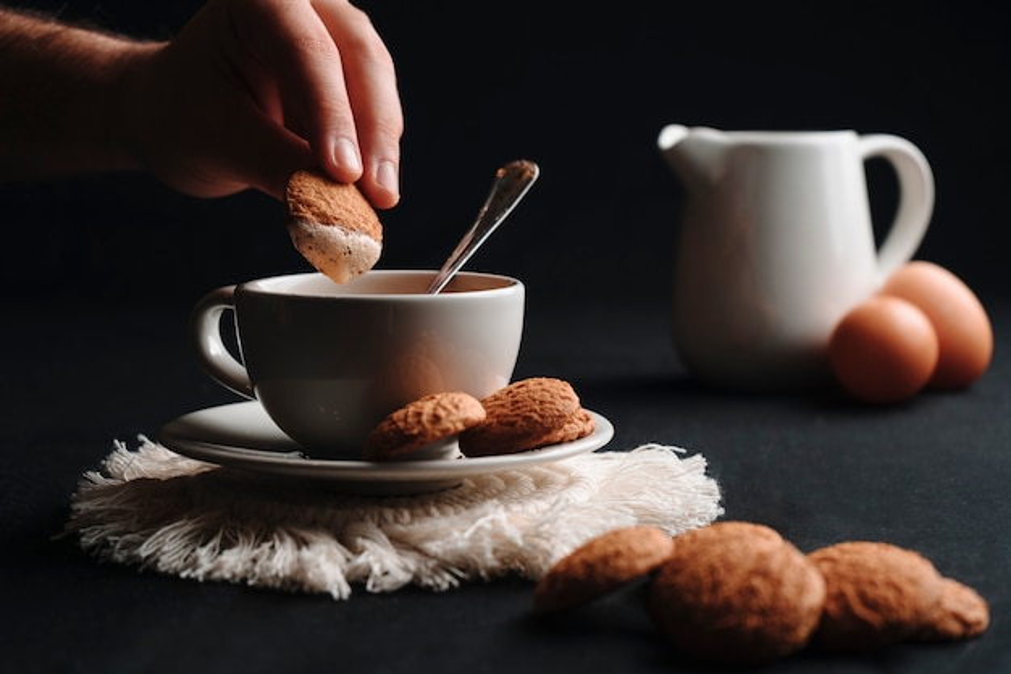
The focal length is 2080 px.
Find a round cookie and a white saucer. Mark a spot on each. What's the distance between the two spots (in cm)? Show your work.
Round cookie: at (735, 595), depth ≈ 58.9 cm
White saucer: at (346, 476), depth ≈ 65.6 cm
Offset across the image ≈ 11.9 cm
Depth offset = 65.6 − 58.9 = 6.7 cm
Distance = √(offset across the image² + depth offset²) = √(11.9² + 6.7²) = 13.7 cm
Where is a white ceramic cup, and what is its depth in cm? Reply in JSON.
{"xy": [359, 348], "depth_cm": 68.5}
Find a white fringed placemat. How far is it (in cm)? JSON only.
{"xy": [377, 529], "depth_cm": 66.1}
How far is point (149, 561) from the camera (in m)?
0.660
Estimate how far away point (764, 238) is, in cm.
101.8
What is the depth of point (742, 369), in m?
1.015
